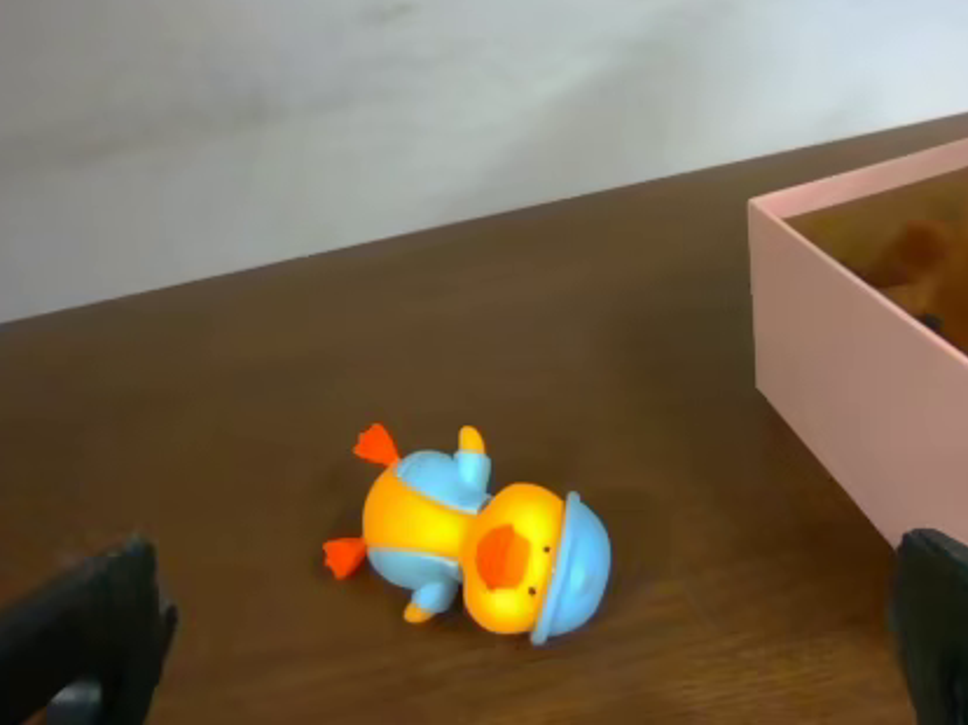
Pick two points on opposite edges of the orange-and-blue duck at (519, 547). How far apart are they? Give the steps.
Real size ~ 9.7 cm
Edge pixels: (365, 501), (607, 574)
Size in pixels = sqrt((607 - 365)**2 + (574 - 501)**2) = 253 px
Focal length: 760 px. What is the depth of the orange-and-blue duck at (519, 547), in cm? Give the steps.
Depth = focal length * real size / size in pixels = 760 * 9.7 / 253 = 29.1 cm
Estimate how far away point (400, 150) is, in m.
0.595
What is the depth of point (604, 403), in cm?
38.9
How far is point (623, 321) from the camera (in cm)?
45.1
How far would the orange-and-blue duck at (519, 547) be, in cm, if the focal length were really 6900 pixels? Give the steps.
Depth = focal length * real size / size in pixels = 6900 * 9.7 / 253 = 264.5 cm
